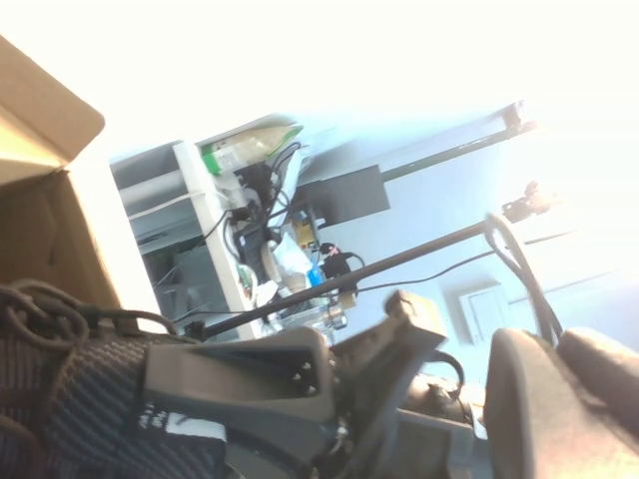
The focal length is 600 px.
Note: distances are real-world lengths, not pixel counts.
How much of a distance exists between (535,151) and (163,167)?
5.002ft

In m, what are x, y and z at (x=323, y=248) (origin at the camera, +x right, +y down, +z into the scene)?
(0.029, -0.016, 2.221)

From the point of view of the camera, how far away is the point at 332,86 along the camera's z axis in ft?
4.19

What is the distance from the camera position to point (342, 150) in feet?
6.42

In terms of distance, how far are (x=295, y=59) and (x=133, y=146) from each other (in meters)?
0.38

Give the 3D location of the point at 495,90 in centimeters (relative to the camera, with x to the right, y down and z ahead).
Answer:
(54.7, -49.8, 185.8)

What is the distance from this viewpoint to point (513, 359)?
0.10 metres

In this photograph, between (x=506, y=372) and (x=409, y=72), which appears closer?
(x=506, y=372)

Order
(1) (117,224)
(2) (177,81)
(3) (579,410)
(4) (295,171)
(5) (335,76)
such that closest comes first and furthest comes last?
(3) (579,410), (1) (117,224), (2) (177,81), (5) (335,76), (4) (295,171)

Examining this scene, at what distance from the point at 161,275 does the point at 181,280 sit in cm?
7.6

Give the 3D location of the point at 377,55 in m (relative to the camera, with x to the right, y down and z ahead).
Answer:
(0.120, -0.385, 1.181)

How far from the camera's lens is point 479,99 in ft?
6.29

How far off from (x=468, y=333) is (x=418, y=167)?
74.2cm

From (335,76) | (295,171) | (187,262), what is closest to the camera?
(335,76)

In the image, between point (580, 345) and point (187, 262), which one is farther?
point (187, 262)

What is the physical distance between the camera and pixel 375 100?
58.87 inches

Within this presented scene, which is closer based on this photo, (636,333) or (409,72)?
(409,72)

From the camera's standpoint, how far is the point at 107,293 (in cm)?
40.6

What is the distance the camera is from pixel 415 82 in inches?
57.49

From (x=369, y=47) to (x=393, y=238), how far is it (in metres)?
1.31

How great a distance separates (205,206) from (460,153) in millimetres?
1333

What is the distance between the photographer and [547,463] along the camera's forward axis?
6.5 centimetres

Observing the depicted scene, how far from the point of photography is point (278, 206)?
1.62 m
